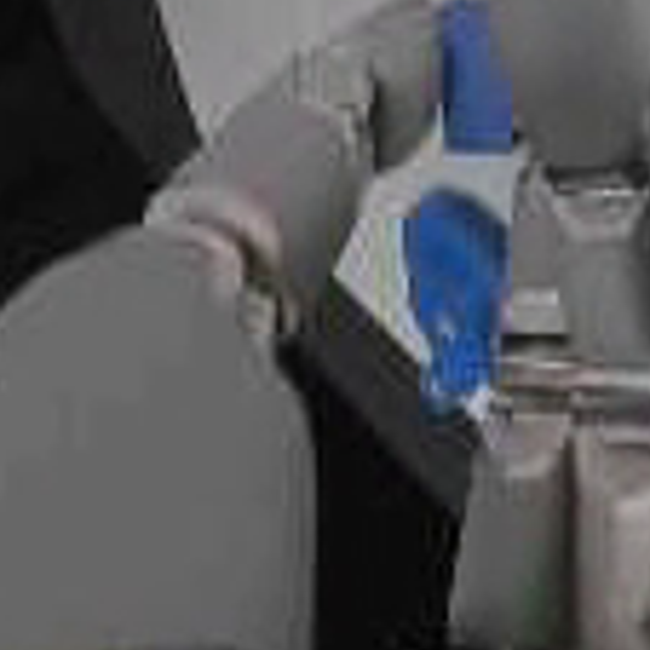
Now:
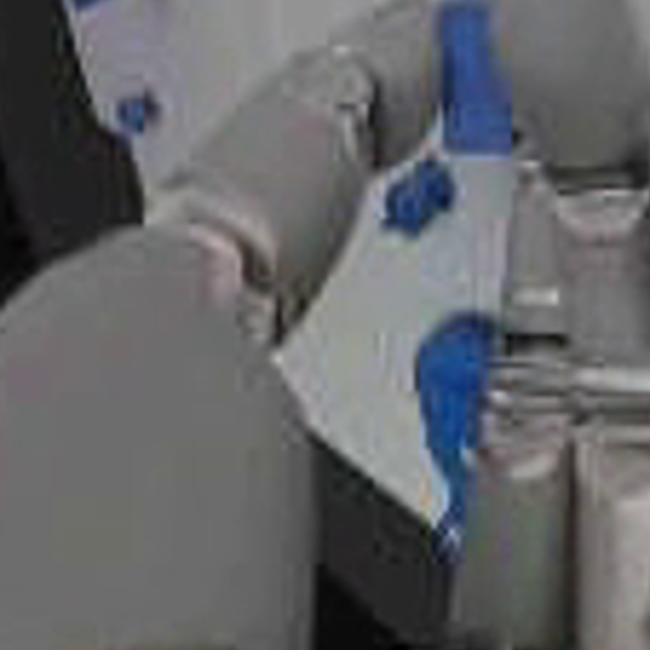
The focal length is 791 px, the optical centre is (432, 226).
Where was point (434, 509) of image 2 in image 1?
[423, 345]
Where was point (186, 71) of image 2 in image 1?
out of view
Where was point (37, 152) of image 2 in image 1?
out of view
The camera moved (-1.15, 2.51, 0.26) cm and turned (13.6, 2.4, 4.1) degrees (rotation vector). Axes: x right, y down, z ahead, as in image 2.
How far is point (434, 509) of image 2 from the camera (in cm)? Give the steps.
Same point in image 1: (423, 345)
Lens distortion: too large to triangulate
Estimated depth: about 28.9 cm
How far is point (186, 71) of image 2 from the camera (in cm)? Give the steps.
Same point in image 1: out of view, so can't triangulate
Estimated depth: about 25.5 cm
